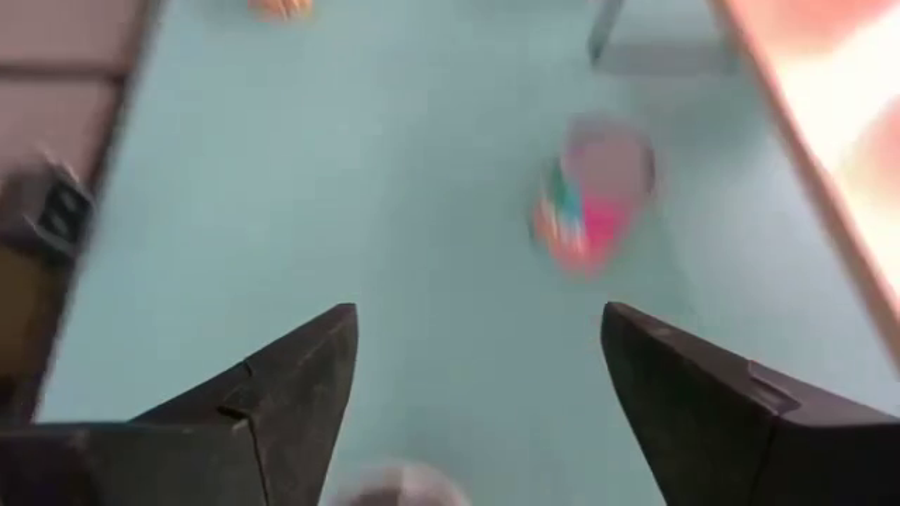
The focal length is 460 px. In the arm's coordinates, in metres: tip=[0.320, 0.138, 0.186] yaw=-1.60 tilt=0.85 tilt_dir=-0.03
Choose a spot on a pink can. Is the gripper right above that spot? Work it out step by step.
Pink can: pixel (598, 187)
Going straight down, the gripper lands at: (464, 429)
Error right in the picture: about 0.079 m
Error up in the picture: about 0.126 m
Picture right, in the arm's axes = (cos(yaw), sin(yaw)) = (cos(-1.60), sin(-1.60)) = (-0.029, -1.000)
Picture up, in the arm's axes = (-sin(yaw), cos(yaw)) = (1.000, -0.029)
Move = error right * picture right + error up * picture up = 0.079 * (-0.029, -1.000) + 0.126 * (1.000, -0.029) = (0.124, -0.083) m
Target = tip + move = (0.320, 0.138) + (0.124, -0.083) = (0.444, 0.055) m
Length of the move = sqrt(0.124^2 + (-0.083)^2) = 0.149 m
Lined up (within 0.02 m)? 0.149 >= 0.02, so no
